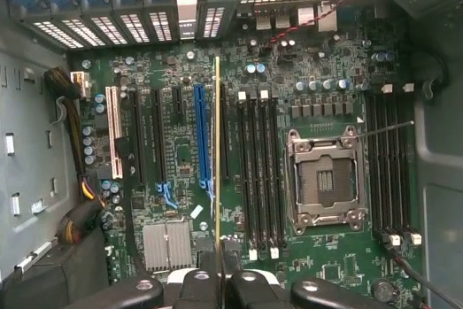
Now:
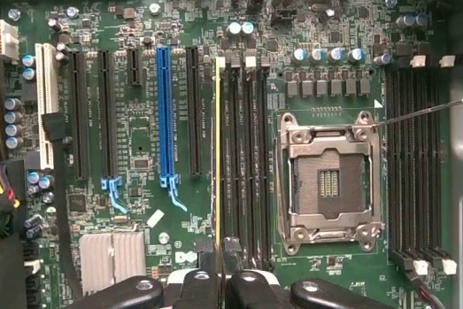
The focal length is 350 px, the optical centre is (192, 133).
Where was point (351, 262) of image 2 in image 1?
[344, 239]
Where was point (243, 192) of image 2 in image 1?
[261, 190]
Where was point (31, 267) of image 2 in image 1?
[107, 251]
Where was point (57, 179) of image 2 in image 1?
[124, 185]
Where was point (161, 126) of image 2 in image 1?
[199, 143]
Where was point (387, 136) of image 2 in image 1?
[367, 144]
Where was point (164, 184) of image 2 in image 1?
[203, 186]
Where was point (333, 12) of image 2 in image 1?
[323, 54]
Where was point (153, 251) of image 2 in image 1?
[196, 236]
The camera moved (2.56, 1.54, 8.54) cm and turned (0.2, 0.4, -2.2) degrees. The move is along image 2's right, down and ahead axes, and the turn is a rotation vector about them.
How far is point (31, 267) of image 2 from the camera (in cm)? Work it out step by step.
Match in image 1: (107, 251)
Lens distortion: small
With the camera's turn undone = (107, 251) rotated by (-0.2, -0.4, 2.2) degrees = (100, 249)
Shift in x = 100 - 31 = 69 px
Pixels from centre = 100 - 192 = -92 px
Depth = (focal length × move right - pixels from centre × move ahead) / shift = (350 × 2.56 - (-92) × 8.54) / 69 = (896 - (-785.68)) / 69 = 1681.68 / 69 = 24.4 cm
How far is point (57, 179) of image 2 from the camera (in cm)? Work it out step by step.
Match in image 1: (124, 185)
Lens distortion: small
With the camera's turn undone = (124, 185) rotated by (-0.2, -0.4, 2.2) degrees = (119, 184)
Shift in x = 119 - 57 = 62 px
Pixels from centre = 119 - 192 = -73 px
Depth = (focal length × move right - pixels from centre × move ahead) / shift = (350 × 2.56 - (-73) × 8.54) / 62 = (896 - (-623.42)) / 62 = 1519.42 / 62 = 24.5 cm
